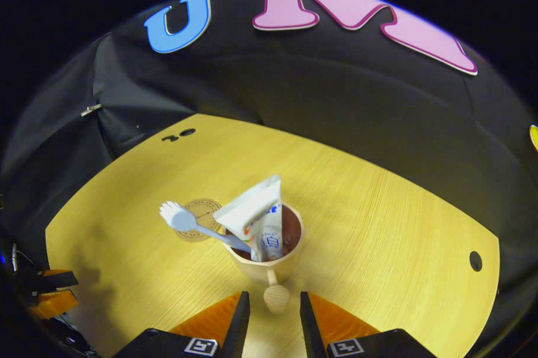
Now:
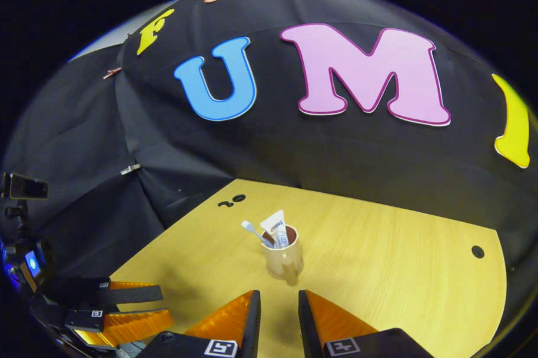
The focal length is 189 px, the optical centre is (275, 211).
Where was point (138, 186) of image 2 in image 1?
[95, 126]
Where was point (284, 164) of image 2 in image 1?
[240, 95]
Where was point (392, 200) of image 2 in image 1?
[378, 156]
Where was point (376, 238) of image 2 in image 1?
[340, 204]
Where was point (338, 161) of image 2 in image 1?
[306, 90]
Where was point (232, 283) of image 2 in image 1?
[136, 239]
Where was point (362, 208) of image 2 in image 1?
[332, 160]
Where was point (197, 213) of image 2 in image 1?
[140, 153]
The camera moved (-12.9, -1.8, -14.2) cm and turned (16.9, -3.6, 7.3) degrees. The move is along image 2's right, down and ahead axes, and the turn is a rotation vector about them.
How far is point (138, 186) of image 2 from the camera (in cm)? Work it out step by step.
In image 1: (95, 126)
Lens distortion: too large to triangulate
Estimated depth ≈ 82.7 cm
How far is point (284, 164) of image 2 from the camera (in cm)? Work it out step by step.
In image 1: (240, 95)
Lens distortion: too large to triangulate
Estimated depth ≈ 62.2 cm
